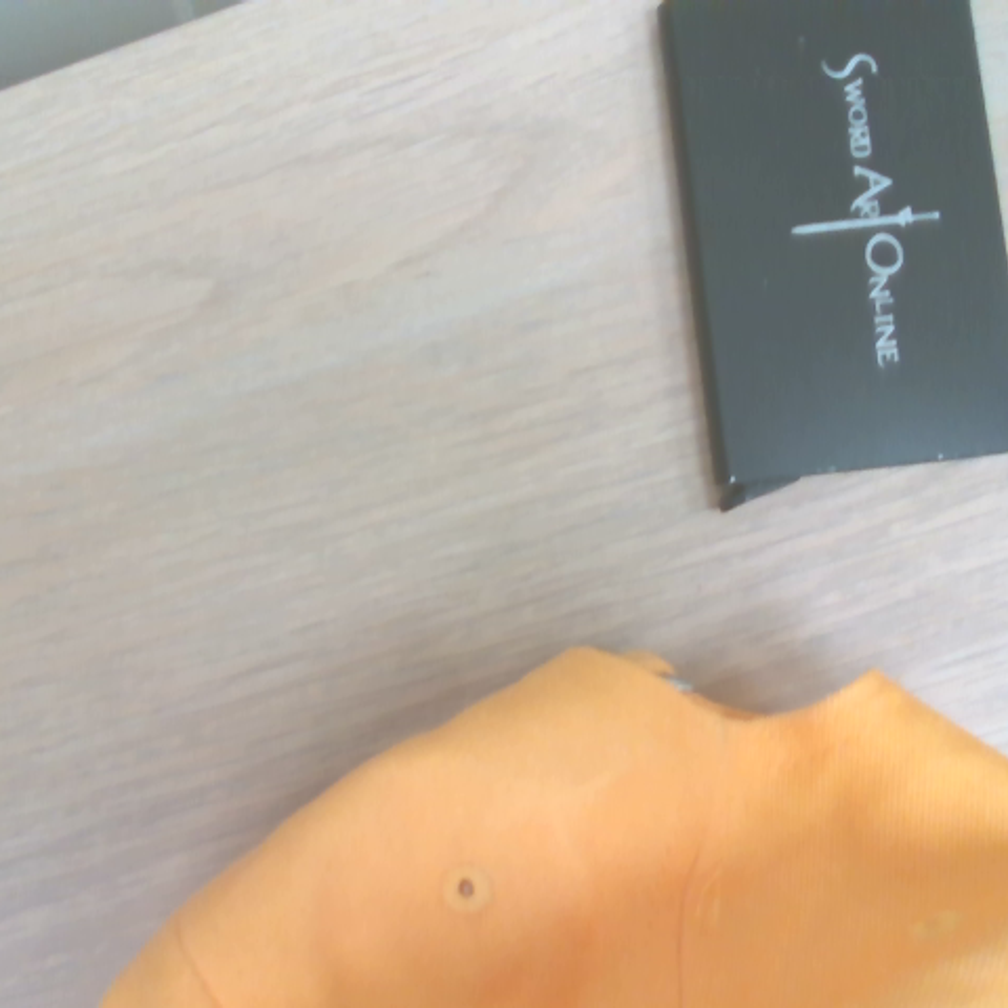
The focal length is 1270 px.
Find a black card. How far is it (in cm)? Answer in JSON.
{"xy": [845, 240], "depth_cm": 23.9}
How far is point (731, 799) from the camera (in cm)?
20.7
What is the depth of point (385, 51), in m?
0.242
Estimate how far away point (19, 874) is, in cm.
23.4
